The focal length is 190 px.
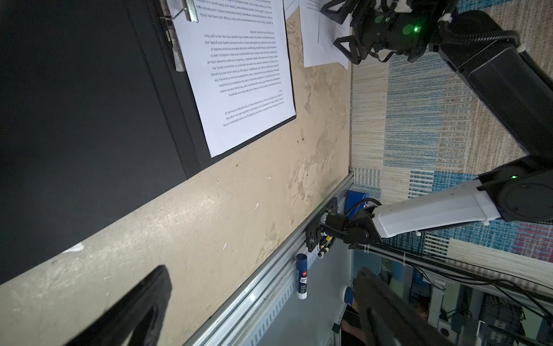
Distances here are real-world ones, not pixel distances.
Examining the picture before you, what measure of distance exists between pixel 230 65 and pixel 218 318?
1.089 feet

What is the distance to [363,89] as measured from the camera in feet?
2.21

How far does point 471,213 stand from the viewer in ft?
1.11

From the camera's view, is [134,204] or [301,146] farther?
[301,146]

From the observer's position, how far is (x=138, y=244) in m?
0.19

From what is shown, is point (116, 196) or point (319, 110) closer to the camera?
point (116, 196)

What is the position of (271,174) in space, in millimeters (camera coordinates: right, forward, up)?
(7, 355, -11)

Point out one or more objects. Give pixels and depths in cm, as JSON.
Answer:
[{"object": "glue stick", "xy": [302, 276], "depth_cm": 44.4}]

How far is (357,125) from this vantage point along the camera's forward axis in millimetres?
715

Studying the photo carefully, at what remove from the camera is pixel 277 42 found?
0.32 m

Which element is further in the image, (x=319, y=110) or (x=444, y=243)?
(x=444, y=243)

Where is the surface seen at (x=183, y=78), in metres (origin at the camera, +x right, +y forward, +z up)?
(-0.091, 0.207, 0.091)

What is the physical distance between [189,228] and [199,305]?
103mm

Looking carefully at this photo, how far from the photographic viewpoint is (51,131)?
0.14 metres

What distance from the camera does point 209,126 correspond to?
23.7 cm

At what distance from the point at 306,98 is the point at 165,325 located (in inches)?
16.73

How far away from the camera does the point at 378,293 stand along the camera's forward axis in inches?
3.01

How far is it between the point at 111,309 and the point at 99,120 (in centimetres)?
14.7
